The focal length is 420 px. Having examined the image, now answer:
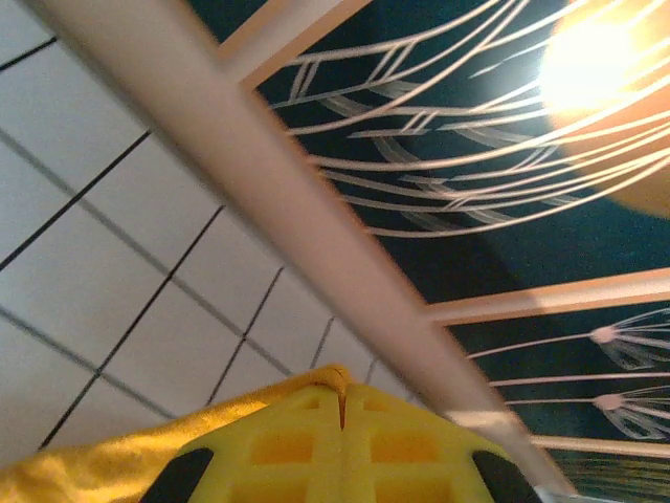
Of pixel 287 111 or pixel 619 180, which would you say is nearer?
pixel 619 180

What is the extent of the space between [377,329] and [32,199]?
1.354 feet

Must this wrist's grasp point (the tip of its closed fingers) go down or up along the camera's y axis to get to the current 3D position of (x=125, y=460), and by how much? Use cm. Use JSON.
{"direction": "down", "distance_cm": 12.1}

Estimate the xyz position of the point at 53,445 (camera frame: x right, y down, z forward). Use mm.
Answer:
(-197, 135, 289)

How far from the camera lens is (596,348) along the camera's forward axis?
1.493ft

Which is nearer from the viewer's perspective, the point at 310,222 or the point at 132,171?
the point at 132,171

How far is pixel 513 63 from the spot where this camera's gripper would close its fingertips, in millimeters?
270

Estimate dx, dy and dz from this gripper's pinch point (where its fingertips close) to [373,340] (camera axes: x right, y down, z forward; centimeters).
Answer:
(5.5, 8.6, 48.7)

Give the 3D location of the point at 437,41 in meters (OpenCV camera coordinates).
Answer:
(0.071, -0.144, 0.280)

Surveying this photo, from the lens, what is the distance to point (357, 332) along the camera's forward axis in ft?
1.85

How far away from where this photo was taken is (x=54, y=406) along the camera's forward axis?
0.966 ft

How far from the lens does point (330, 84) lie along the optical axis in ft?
1.08

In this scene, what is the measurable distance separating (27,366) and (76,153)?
0.17m

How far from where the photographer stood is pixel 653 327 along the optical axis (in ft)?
1.33

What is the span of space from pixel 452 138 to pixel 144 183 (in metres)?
0.28

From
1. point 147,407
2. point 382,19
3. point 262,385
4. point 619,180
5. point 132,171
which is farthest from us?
point 262,385

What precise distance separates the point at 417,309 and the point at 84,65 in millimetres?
424

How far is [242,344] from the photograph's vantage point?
1.392 feet

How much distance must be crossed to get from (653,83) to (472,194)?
141 mm

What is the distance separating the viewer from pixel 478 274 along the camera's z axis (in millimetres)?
430

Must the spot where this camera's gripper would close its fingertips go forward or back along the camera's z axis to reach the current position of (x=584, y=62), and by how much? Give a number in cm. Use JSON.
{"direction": "forward", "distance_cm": 16.7}

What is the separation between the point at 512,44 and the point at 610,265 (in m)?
0.22

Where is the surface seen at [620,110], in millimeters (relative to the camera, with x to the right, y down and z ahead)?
(192, -96, 273)

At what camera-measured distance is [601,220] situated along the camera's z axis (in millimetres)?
338

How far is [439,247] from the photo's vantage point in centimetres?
42.0

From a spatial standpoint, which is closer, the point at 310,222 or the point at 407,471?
the point at 407,471

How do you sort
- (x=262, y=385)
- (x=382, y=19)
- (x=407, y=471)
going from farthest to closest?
(x=262, y=385), (x=382, y=19), (x=407, y=471)
